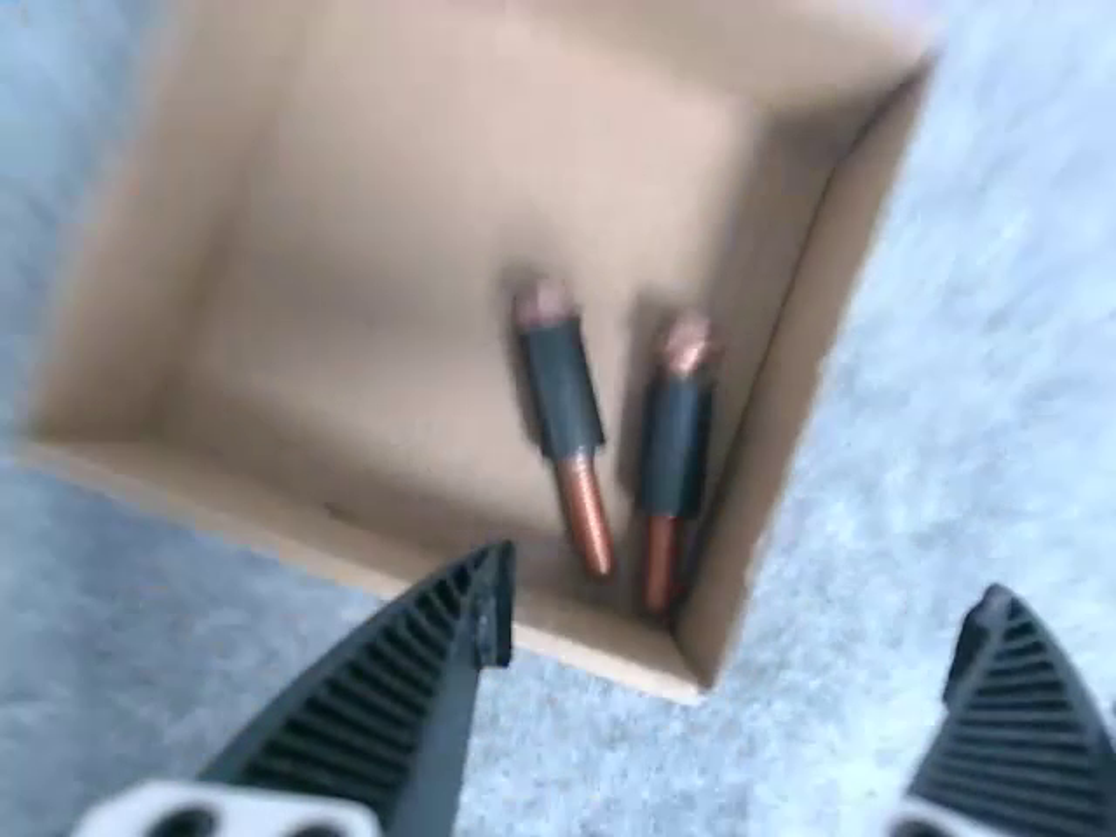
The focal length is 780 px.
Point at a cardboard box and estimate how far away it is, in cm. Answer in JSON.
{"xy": [276, 370], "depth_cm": 22.0}
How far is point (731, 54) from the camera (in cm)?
20.2
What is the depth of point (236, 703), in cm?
21.6
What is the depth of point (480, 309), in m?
0.22
